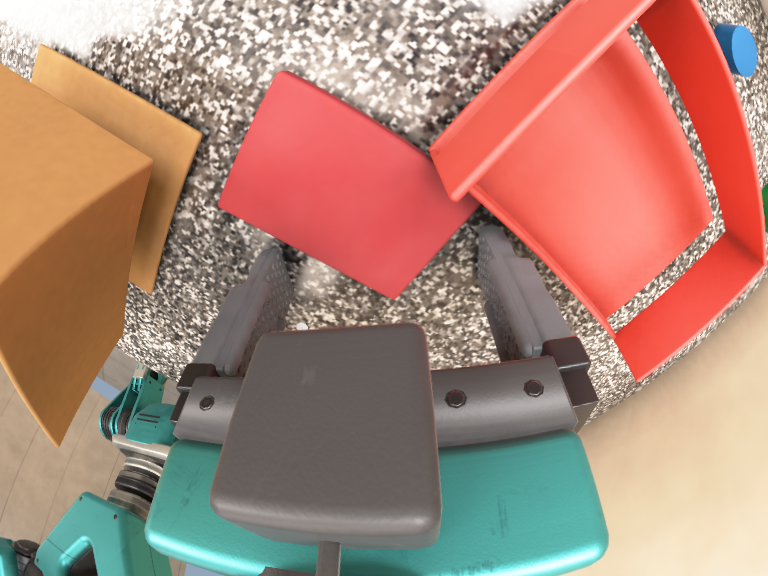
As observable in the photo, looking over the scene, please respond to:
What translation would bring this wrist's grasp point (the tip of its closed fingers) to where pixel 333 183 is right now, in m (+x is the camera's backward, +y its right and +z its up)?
(0.035, -0.018, 0.027)

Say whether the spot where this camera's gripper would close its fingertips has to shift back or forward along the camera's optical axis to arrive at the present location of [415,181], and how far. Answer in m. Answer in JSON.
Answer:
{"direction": "back", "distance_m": 0.036}

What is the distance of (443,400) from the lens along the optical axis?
0.219 feet

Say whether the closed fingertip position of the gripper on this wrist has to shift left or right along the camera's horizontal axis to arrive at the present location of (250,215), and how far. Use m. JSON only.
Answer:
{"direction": "left", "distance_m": 0.055}

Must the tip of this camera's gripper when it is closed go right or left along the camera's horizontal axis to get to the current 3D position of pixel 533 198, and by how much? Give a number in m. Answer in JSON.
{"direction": "right", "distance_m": 0.065}

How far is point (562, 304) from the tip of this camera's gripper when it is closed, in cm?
11.1

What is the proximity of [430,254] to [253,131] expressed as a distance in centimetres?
9.0

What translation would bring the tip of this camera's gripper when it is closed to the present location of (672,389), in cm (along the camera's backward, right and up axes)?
(-5.4, 26.9, -10.8)

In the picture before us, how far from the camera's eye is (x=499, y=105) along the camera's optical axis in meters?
0.08

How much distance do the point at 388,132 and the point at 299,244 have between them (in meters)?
0.06

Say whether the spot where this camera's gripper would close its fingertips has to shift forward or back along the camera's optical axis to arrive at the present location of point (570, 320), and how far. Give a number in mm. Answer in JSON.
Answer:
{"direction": "forward", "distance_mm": 25}

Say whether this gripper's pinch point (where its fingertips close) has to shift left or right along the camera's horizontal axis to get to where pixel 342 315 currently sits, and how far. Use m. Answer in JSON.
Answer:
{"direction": "left", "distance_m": 0.021}

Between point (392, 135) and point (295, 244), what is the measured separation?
0.06 m

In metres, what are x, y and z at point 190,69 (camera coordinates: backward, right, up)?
(-0.099, -0.080, 0.091)

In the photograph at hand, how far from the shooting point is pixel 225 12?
0.280 ft

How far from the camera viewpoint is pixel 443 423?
0.205ft

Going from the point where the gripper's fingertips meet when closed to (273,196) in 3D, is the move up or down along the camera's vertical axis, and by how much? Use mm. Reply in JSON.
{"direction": "up", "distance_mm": 24}

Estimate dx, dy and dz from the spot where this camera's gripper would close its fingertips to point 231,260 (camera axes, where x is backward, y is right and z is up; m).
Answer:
(-0.001, -0.078, 0.001)

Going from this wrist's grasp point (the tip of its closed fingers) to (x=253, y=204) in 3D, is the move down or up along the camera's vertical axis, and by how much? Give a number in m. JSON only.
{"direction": "up", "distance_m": 0.022}

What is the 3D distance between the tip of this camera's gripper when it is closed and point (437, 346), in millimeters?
71
